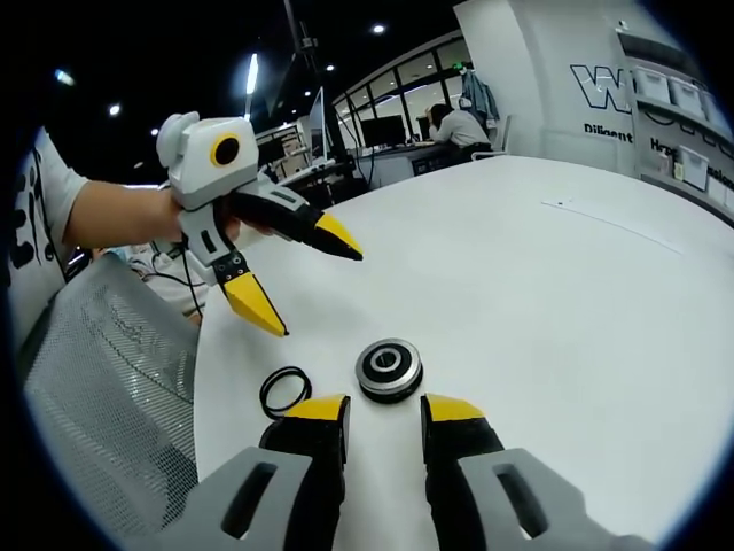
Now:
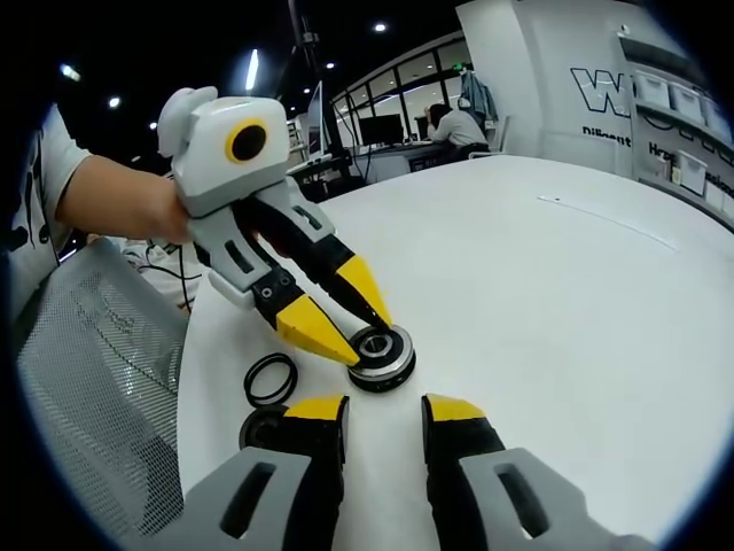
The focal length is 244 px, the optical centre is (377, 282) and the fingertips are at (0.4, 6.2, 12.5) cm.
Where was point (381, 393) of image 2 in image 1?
[390, 405]
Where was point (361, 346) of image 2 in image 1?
[372, 360]
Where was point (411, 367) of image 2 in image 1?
[418, 380]
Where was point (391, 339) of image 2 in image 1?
[400, 354]
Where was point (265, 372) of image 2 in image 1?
[280, 384]
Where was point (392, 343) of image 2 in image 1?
[401, 358]
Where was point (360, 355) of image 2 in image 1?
[371, 369]
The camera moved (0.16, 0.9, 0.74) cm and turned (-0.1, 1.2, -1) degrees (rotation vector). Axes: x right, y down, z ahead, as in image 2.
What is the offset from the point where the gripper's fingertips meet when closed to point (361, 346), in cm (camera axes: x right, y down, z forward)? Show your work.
Match in image 1: (372, 360)
Lens distortion: too large to triangulate
Depth by eye ≈ 13.8 cm
Right of the camera = (x - centre x) · depth / focal length = (361 - 377) · 13.8 / 244 = -0.9 cm
Down from the camera = (y - centre y) · depth / focal length = (346 - 282) · 13.8 / 244 = 3.6 cm
Offset = (right, down, depth) - fingertips = (-0.9, 3.6, 13.8) - (0.4, 6.2, 12.5) = (-1.3, -2.6, 1.3) cm
If I closed now, would that point be between the fingertips? no
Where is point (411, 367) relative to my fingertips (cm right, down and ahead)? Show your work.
Match in image 1: (418, 380)
Lens distortion: too large to triangulate
Depth by eye ≈ 13.2 cm
Right of the camera ≈ 1.9 cm
Down from the camera ≈ 4.9 cm
Offset = (right, down, depth) - fingertips = (1.9, 4.9, 13.2) - (0.4, 6.2, 12.5) = (1.5, -1.3, 0.7) cm
If I closed now, would that point be between the fingertips? maybe
